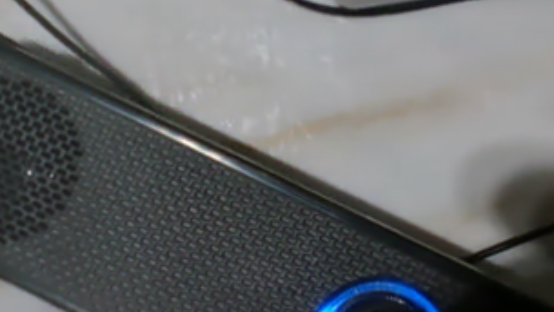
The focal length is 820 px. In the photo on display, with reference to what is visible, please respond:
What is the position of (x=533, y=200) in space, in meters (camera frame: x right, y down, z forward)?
(0.082, 0.014, 0.267)

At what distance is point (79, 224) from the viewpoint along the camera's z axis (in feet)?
0.780

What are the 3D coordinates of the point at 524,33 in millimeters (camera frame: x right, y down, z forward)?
(80, -39, 269)

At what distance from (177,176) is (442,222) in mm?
91

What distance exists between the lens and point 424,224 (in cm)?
26.9

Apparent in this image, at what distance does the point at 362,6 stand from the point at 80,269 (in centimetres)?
12.0

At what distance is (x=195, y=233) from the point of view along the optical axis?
0.230 meters

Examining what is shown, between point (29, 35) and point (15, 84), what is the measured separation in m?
0.052

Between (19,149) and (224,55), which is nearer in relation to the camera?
(19,149)

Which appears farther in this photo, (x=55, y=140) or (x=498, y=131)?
(x=498, y=131)

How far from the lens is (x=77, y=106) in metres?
0.236

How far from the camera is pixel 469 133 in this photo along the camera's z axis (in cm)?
26.9

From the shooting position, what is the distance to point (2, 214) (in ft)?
0.785

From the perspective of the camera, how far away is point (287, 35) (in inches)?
10.81

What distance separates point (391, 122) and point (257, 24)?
0.056 m

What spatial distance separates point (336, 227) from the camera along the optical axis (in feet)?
0.733

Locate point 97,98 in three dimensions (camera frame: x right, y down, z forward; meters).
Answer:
(-0.052, -0.017, 0.236)

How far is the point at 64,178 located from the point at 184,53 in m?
0.065

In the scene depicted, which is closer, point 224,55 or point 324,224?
point 324,224

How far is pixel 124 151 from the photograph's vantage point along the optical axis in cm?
23.5

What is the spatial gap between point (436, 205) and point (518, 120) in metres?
0.038
